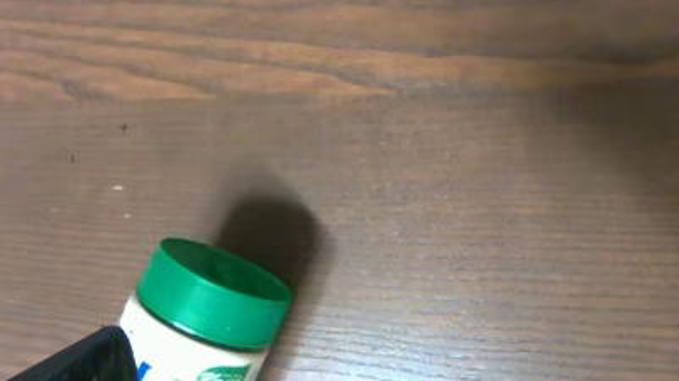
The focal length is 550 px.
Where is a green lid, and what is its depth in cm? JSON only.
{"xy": [205, 288], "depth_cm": 22.5}
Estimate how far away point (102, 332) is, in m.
0.089
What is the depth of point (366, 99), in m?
0.292
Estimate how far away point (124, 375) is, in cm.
9.3
